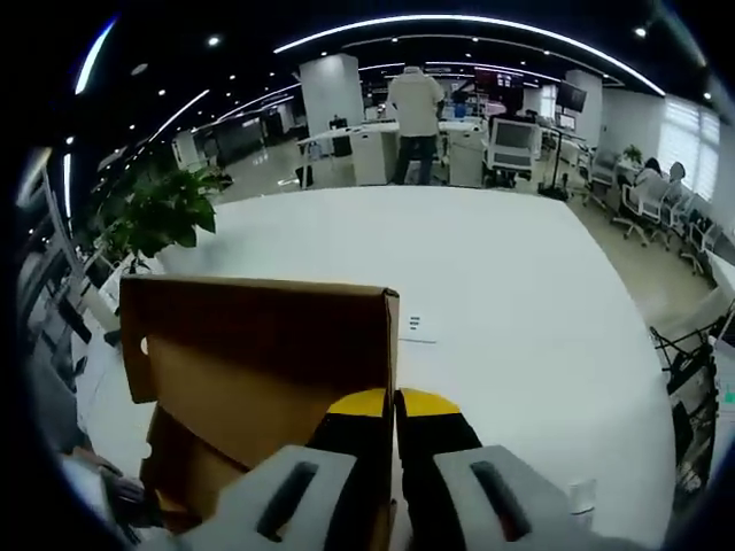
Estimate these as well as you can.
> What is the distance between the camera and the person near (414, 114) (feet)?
6.1
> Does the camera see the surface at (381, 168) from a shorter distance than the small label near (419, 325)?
No.
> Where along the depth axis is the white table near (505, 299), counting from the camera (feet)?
1.2
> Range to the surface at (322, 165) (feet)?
12.6
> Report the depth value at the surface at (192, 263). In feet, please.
2.0
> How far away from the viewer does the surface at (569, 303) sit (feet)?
1.1
